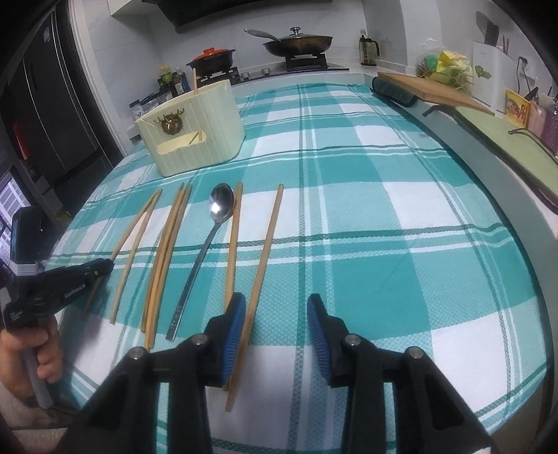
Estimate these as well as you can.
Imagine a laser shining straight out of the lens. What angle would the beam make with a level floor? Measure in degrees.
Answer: 46
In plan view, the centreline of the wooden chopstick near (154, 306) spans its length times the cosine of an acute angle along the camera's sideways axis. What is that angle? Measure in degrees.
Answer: 70
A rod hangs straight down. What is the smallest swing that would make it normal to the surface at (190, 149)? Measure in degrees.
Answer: 88
